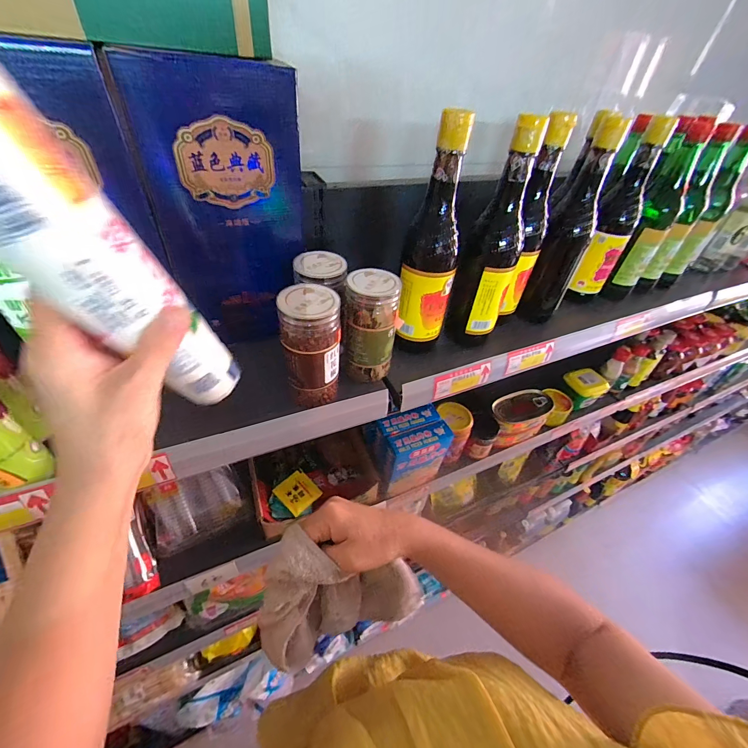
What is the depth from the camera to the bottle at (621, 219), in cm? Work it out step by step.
Edges: (661, 115), (581, 300)
Physical span parallel to the image plane ≈ 32.1 cm
Apparent span = √((661 - 581)² + (300 - 115)²) = 202 px
Focal length ≈ 350 px
Distance from the camera = focal length · physical span / apparent span = 350 · 32.1 / 202 = 55.6 cm
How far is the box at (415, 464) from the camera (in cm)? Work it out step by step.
Edges: (377, 465), (453, 439)
Physical span parallel to the image plane ≈ 13.5 cm
Apparent span = √((453 - 377)² + (465 - 439)²) = 80 px
Distance from the camera = focal length · physical span / apparent span = 350 · 13.5 / 80 = 59.1 cm
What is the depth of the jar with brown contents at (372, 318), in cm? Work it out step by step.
Edges: (374, 268), (364, 383)
Physical span parallel to the image plane ≈ 13.2 cm
Apparent span = √((374 - 364)² + (383 - 268)²) = 115 px
Distance from the camera = focal length · physical span / apparent span = 350 · 13.2 / 115 = 40.2 cm
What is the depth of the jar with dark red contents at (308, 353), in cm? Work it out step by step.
Edges: (308, 283), (308, 407)
Physical span parallel to the image plane ≈ 12.8 cm
Apparent span = 407 - 283 = 124 px
Distance from the camera = focal length · physical span / apparent span = 350 · 12.8 / 124 = 36.1 cm
